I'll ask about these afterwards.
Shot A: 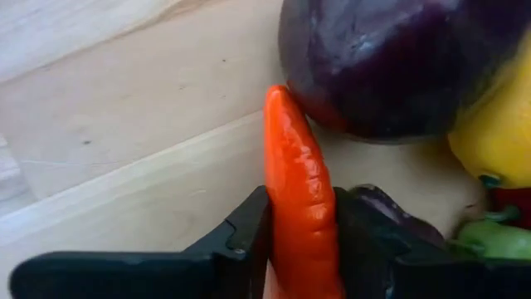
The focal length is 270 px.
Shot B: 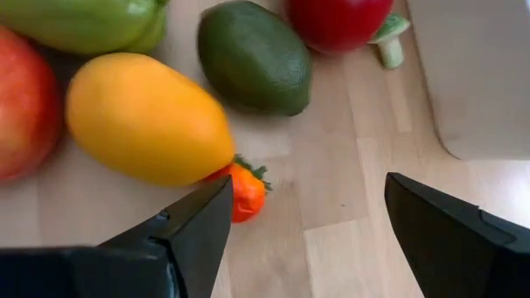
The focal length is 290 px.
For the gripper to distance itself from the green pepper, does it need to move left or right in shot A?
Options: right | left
left
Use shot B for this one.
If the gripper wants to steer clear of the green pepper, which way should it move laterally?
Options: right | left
right
